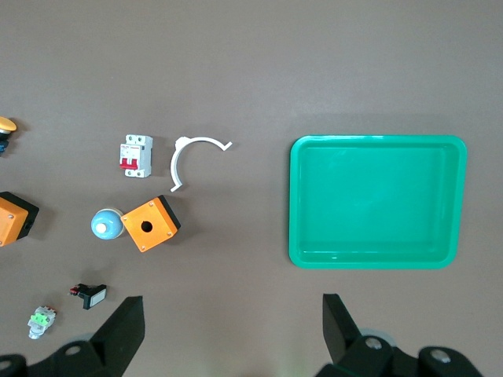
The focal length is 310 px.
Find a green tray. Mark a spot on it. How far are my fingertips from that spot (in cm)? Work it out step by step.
Where the fingertips would meet: pixel (233, 300), depth ≈ 16.4 cm
Green tray: pixel (376, 200), depth ≈ 60.8 cm
Forward = object depth − fingertip depth = 60.8 − 16.4 = 44.4 cm
Right of the fingertips ≈ 25.7 cm
Down from the fingertips ≈ -3.8 cm
Straight-line distance = √(forward² + right² + down²) = √(44.4² + 25.7² + (-3.8)²) = 51.4 cm
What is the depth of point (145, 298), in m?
0.654
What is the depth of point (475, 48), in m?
0.557
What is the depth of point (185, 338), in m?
0.668
